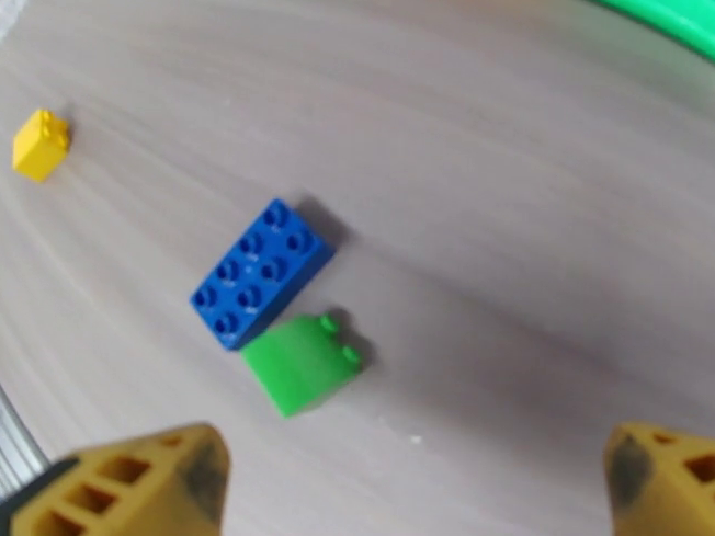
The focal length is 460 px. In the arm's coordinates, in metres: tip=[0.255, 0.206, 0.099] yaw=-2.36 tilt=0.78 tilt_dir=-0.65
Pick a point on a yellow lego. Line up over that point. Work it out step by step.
Yellow lego: at (43, 138)
Going straight down, the gripper lands at: (461, 413)
Offset right in the picture ≈ -0.269 m
Offset up in the picture ≈ 0.146 m
Picture right, in the arm's axes = (cos(yaw), sin(yaw)) = (cos(-2.36), sin(-2.36)) = (-0.710, -0.704)
Picture up, in the arm's axes = (-sin(yaw), cos(yaw)) = (0.704, -0.710)
Move = offset right × picture right + offset up × picture up = -0.269 × (-0.710, -0.704) + 0.146 × (0.704, -0.710) = (0.294, 0.086) m
Goal = tip + move = (0.255, 0.206) + (0.294, 0.086) = (0.549, 0.292) m
Distance to move = √(0.294² + 0.086²) = 0.306 m
Lined up to begin with (within 0.02 m)? 0.306 ≥ 0.02, so no
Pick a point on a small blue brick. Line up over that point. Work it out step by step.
Small blue brick: at (277, 257)
Going straight down, the gripper lands at: (461, 413)
Offset right in the picture ≈ -0.073 m
Offset up in the picture ≈ 0.064 m
Picture right, in the arm's axes = (cos(yaw), sin(yaw)) = (cos(-2.36), sin(-2.36)) = (-0.710, -0.704)
Picture up, in the arm's axes = (-sin(yaw), cos(yaw)) = (0.704, -0.710)
Move = offset right × picture right + offset up × picture up = -0.073 × (-0.710, -0.704) + 0.064 × (0.704, -0.710) = (0.097, 0.006) m
Goal = tip + move = (0.255, 0.206) + (0.097, 0.006) = (0.352, 0.212) m
Distance to move = √(0.097² + 0.006²) = 0.097 m
Lined up to begin with (within 0.02 m)? 0.097 ≥ 0.02, so no
